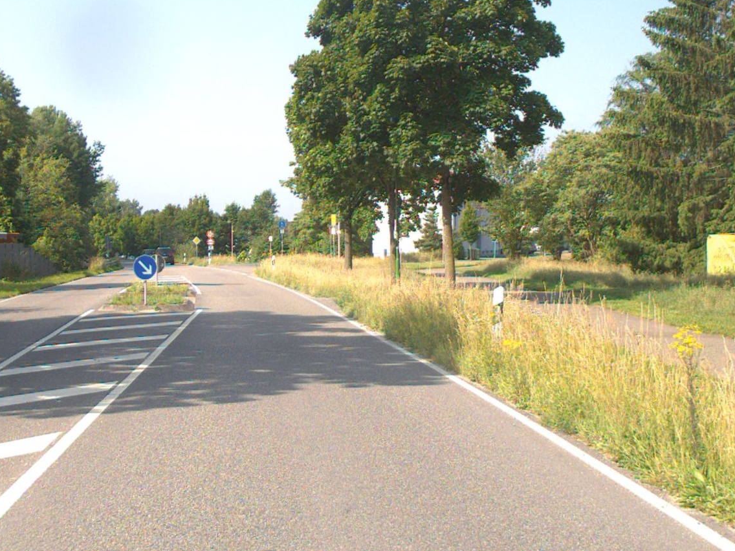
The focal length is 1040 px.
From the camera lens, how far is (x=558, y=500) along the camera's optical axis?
22.5 ft

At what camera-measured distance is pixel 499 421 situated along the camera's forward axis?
9.93 meters

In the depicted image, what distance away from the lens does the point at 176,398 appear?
10964mm

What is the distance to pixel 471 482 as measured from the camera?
7.25 meters

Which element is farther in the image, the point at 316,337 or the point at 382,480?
the point at 316,337

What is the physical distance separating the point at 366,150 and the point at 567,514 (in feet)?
67.9

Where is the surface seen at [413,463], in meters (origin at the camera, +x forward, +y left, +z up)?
(7.85, -0.33, -1.33)

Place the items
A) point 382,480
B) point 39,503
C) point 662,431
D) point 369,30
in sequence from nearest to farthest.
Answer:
point 39,503 → point 382,480 → point 662,431 → point 369,30

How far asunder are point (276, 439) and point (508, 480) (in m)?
2.22

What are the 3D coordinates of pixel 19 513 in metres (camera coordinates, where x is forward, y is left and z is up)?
(6.11, 2.07, -1.36)

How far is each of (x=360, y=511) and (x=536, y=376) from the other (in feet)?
16.3

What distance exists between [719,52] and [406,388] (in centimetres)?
3051

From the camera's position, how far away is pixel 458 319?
621 inches

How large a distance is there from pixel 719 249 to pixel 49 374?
2916 centimetres

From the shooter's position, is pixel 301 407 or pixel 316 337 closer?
pixel 301 407

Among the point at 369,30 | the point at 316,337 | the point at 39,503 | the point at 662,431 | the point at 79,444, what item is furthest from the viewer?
the point at 369,30

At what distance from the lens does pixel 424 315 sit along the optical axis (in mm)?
17513

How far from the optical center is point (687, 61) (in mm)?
39348

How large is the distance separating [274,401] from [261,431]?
70.1 inches

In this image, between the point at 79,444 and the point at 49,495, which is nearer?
the point at 49,495

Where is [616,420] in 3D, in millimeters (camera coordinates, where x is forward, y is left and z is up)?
(8239, -1902, -1057)

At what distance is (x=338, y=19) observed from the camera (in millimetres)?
27217

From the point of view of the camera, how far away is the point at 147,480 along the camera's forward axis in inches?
279
